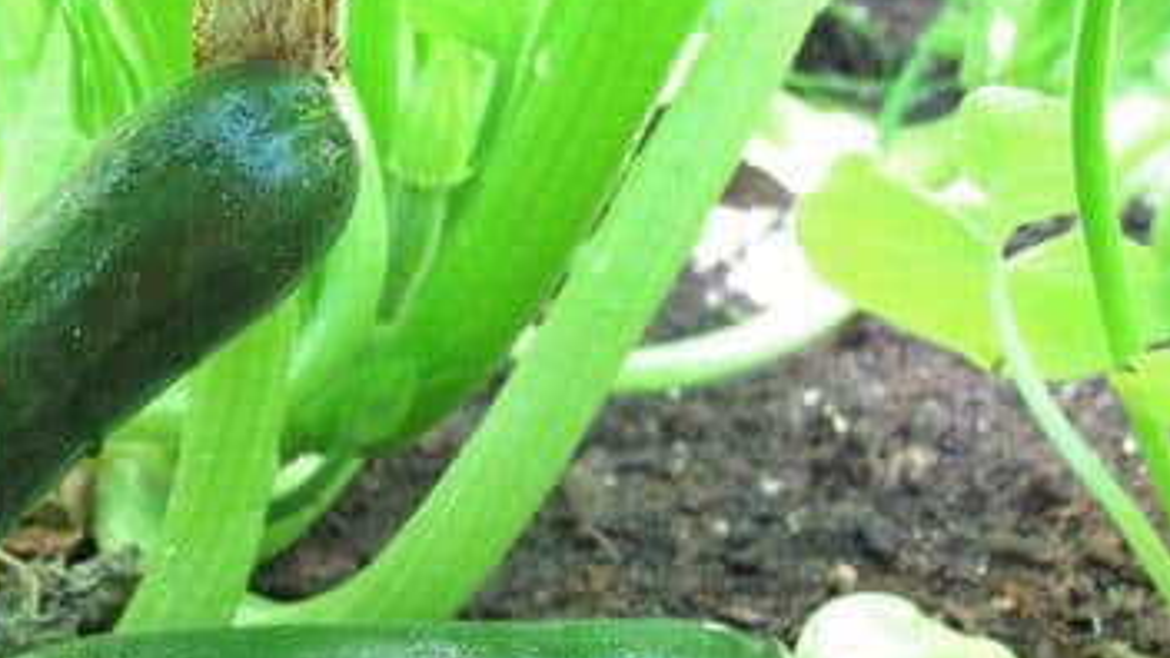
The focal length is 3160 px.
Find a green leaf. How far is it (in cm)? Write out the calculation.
Pixel: (952, 270)
Opposite edges: (799, 207), (1155, 333)
Size in the image = sqrt((1155 - 799)^2 + (333 - 207)^2) = 378 px
True size: about 8.4 cm
Depth = focal length * true size / size in the image = 3160 * 8.4 / 378 = 70.2 cm
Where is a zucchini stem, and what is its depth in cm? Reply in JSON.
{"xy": [1131, 340], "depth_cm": 64.3}
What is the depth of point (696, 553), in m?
0.831
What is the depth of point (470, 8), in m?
0.710
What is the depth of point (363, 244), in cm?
70.6
